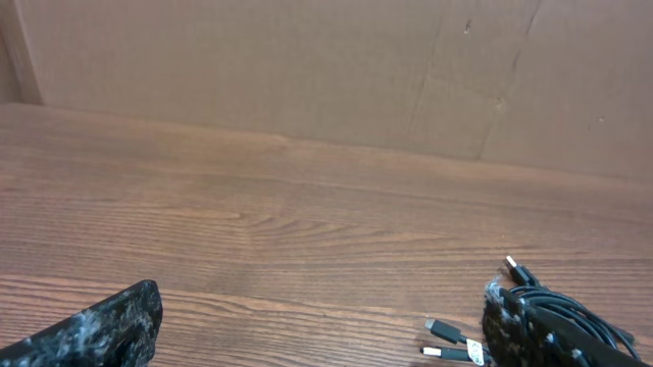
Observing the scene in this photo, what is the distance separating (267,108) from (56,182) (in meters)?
0.327

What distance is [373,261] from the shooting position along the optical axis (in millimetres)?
357

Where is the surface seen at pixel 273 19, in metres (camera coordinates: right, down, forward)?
(-0.085, -0.262, 0.527)

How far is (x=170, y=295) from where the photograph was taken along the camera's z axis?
288 millimetres

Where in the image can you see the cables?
(557, 305)

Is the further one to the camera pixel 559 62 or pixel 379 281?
pixel 559 62

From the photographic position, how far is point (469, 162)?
623mm

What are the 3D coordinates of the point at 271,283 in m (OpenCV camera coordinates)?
(-0.052, 0.094, 0.313)

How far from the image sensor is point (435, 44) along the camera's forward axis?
54.3cm

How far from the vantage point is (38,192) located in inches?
15.24

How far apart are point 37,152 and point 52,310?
1.027ft

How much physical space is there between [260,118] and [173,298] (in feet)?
1.275

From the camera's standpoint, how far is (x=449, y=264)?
0.368 m

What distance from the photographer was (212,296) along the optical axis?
292 mm

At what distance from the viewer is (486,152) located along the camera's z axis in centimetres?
63.5

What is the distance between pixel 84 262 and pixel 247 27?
16.11 inches

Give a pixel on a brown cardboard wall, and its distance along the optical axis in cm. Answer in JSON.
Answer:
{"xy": [305, 70], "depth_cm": 56.5}

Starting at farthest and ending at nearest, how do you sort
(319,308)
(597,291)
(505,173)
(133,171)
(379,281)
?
(505,173), (133,171), (597,291), (379,281), (319,308)
